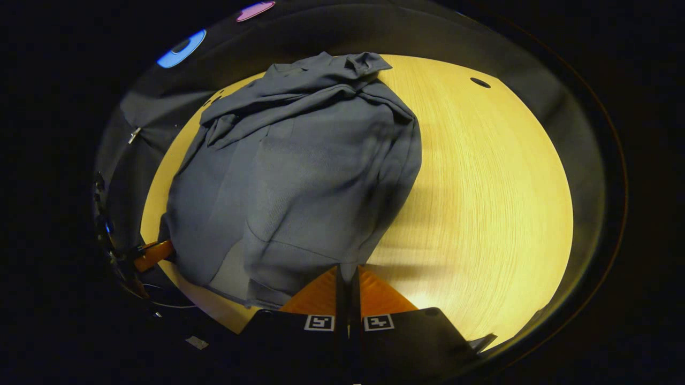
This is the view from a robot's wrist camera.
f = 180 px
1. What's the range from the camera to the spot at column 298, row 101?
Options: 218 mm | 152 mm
218 mm
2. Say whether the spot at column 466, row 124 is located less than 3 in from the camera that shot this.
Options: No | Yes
No
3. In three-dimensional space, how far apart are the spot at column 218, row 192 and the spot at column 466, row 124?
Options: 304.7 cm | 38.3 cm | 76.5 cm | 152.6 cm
38.3 cm
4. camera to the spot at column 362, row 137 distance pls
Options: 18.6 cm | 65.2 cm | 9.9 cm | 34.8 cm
18.6 cm
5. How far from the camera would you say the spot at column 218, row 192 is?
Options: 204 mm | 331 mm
204 mm
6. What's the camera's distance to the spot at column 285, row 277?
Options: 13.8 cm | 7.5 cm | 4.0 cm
13.8 cm
